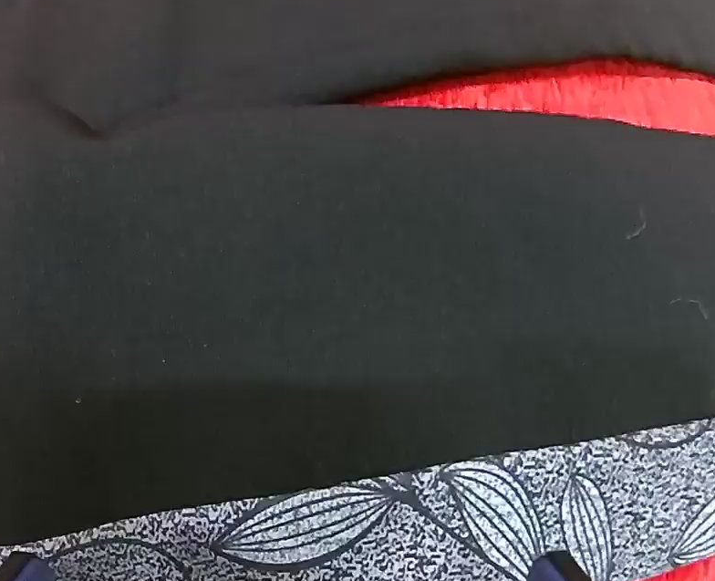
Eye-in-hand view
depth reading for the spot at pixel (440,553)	15.2 centimetres
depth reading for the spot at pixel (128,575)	14.1 centimetres
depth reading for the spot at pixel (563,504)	15.6 centimetres
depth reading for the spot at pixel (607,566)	15.7 centimetres
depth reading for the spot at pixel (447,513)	15.3 centimetres
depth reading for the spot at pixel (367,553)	15.0 centimetres
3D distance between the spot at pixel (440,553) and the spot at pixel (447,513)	1.3 centimetres
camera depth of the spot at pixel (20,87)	21.0 centimetres
